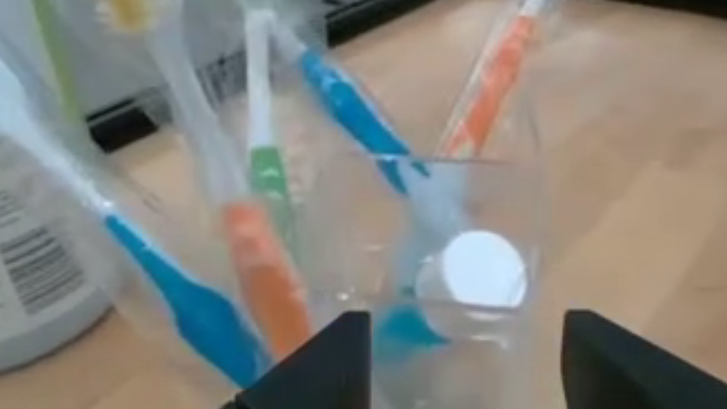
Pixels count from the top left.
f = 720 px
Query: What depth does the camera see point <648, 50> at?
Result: That's 0.49 meters.
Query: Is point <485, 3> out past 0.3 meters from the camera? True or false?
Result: true
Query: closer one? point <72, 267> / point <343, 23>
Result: Point <72, 267>, by the look of it.
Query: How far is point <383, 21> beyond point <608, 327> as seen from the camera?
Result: 0.47 meters more distance.
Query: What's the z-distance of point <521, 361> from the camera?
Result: Close to 0.25 meters.
